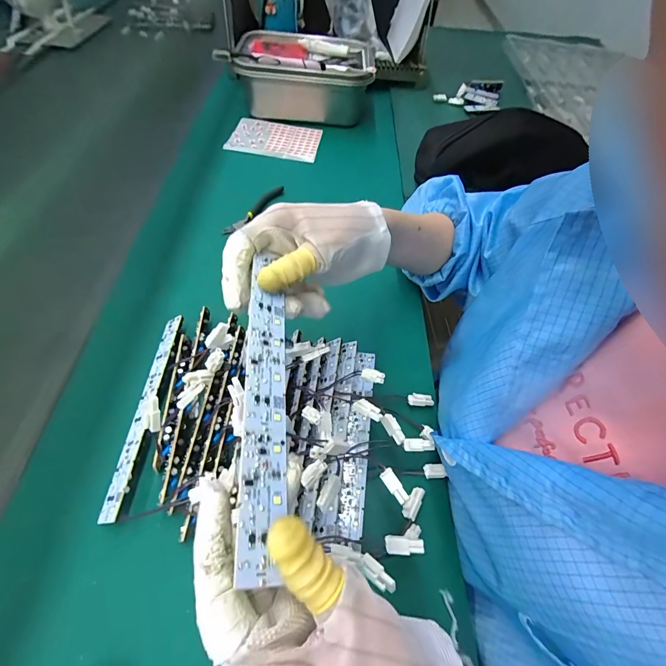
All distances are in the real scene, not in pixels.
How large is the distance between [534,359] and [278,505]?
16.6cm

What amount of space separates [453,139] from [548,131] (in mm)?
124

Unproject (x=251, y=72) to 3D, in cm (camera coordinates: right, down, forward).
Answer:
(-13.6, -43.5, 58.2)

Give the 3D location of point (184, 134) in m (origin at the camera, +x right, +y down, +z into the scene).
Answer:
(-0.522, -0.695, 1.222)

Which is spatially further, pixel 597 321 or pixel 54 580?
pixel 54 580

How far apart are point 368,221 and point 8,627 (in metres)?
0.392

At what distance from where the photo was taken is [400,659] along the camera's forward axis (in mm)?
139

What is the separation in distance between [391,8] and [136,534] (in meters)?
1.147

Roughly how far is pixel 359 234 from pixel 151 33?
0.958 m

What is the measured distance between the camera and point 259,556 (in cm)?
14.6

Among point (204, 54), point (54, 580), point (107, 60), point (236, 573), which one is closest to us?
point (236, 573)

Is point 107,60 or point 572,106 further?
point 107,60

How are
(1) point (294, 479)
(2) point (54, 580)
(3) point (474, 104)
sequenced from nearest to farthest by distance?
1. (1) point (294, 479)
2. (2) point (54, 580)
3. (3) point (474, 104)

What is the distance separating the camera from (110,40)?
0.778 meters

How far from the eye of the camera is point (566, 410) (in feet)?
0.678

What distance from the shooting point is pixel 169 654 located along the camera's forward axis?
0.835ft

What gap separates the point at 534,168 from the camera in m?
0.516

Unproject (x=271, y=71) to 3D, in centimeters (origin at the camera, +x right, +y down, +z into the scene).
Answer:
(-10.3, -43.9, 58.5)

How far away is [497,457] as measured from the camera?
206mm

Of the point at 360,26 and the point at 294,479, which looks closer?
the point at 294,479

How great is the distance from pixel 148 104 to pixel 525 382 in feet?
4.139

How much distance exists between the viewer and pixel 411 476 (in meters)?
0.311

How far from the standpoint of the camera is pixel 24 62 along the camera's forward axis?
0.716 metres
